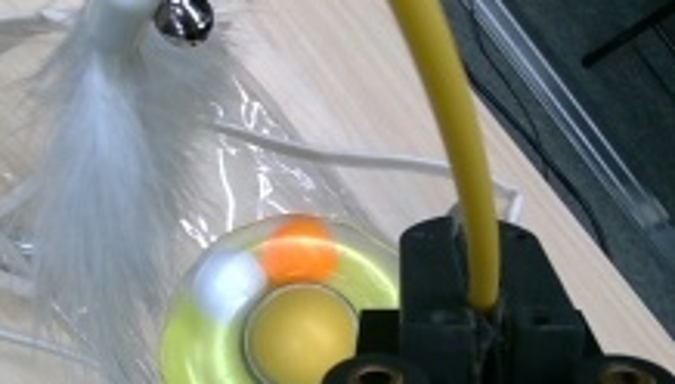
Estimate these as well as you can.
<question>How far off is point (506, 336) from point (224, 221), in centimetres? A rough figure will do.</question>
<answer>41 centimetres</answer>
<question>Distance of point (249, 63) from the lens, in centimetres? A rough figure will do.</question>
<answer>51 centimetres</answer>
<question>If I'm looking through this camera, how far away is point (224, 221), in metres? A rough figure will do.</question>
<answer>0.48 metres</answer>
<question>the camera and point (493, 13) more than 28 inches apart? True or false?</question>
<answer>True</answer>
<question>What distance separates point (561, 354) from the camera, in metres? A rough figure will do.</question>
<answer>0.08 metres</answer>
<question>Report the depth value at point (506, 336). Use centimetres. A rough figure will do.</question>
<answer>8 centimetres</answer>
